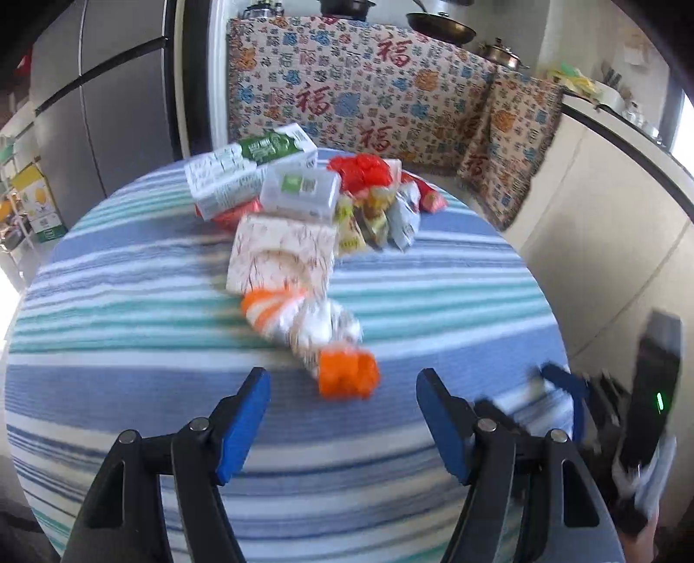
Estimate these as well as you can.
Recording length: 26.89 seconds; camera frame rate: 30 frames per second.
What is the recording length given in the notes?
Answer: The recording length is 26.89 seconds.
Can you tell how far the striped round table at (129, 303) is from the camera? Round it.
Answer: ~19cm.
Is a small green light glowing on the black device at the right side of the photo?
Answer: Yes, a small green light is glowing on it.
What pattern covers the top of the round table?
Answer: Blue, white and green stripes
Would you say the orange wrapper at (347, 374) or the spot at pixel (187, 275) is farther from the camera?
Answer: The spot at pixel (187, 275).
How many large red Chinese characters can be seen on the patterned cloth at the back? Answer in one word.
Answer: Three
